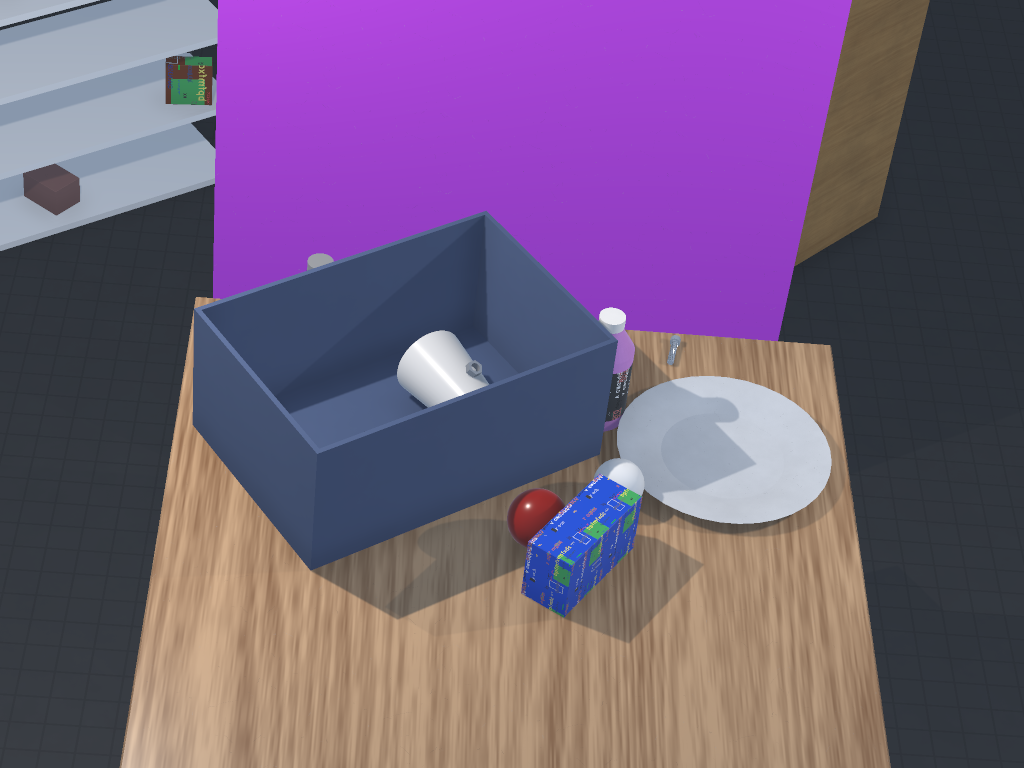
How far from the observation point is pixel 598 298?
3.378 metres

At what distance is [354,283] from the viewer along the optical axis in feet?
9.061

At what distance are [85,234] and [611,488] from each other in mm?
1631

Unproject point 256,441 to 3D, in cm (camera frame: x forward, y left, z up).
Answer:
(261.7, 27.2, -6.1)

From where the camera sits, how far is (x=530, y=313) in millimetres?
2803

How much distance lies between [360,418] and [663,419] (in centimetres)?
34.9

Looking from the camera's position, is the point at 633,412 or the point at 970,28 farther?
the point at 970,28

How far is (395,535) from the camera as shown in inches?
104.49

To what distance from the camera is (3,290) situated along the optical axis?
3.879 meters

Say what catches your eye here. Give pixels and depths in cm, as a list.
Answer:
- ball (532,513): 261.6 cm
- cup (437,369): 275.2 cm

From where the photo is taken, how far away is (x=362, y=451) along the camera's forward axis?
8.311ft

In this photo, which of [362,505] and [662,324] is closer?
[362,505]

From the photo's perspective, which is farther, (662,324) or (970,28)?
(970,28)

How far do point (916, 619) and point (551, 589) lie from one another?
109.8cm

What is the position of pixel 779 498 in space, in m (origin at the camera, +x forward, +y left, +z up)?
(2.742, -0.299, -0.128)

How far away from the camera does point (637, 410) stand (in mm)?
2825

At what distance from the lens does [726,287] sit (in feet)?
11.036

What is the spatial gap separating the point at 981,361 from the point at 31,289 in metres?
1.528
